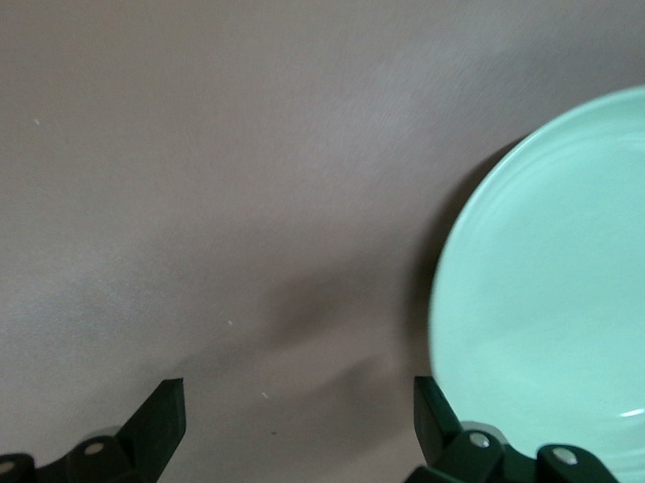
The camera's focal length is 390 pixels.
| sideways alignment to the mint green plate @ [538, 301] (inches) | right: 4.5 |
| the mint green plate @ [538, 301] forward offset from the fingertips along the gripper's pointing direction (inches) | 1.1 |
| the mint green plate @ [538, 301] above/below tool axis (wrist cam) (inches) | up: 1.1 |
